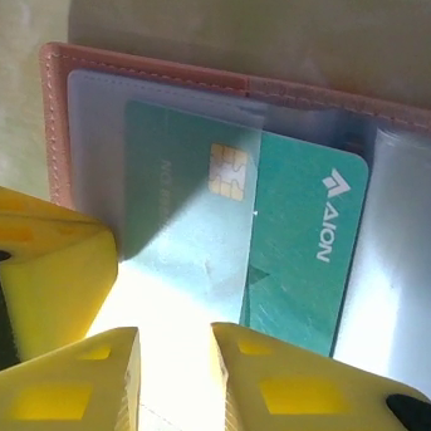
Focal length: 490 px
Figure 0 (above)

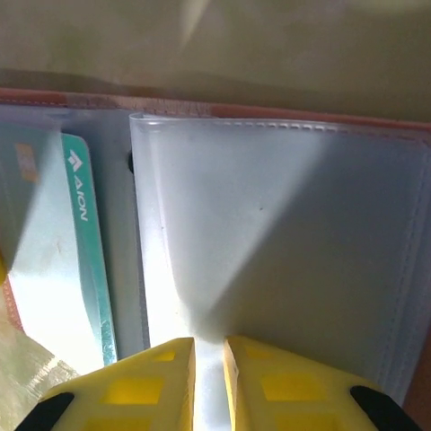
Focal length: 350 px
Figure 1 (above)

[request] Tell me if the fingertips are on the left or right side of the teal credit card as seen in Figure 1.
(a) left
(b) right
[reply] b
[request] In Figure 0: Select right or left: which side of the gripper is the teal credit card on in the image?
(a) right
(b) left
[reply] a
